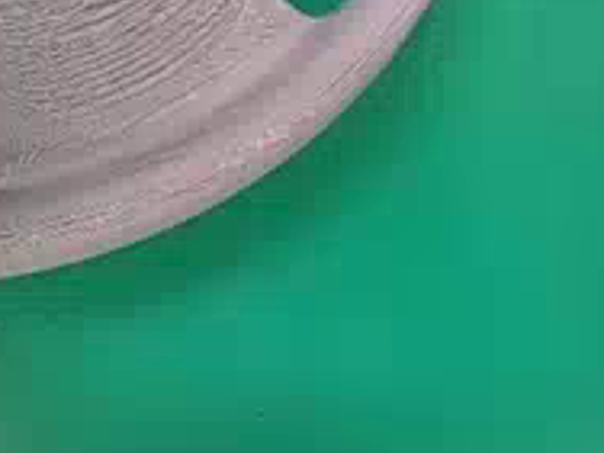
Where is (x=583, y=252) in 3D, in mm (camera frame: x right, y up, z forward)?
(113, -11, 289)

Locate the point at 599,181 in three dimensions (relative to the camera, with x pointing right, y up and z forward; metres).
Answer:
(0.120, 0.018, 0.291)

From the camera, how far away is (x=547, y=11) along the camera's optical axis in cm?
28.9

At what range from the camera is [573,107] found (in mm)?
290

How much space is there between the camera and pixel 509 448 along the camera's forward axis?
0.29 metres

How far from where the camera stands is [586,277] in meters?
0.29

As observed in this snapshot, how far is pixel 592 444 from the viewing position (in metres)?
0.30

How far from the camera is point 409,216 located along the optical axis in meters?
0.28

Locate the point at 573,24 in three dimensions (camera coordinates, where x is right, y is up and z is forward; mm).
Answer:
(109, 82, 291)

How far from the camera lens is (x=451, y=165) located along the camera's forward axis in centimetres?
27.9

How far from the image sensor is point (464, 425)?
0.927 ft

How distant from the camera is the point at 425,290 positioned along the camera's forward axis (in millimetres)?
276

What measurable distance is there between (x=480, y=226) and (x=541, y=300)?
40mm
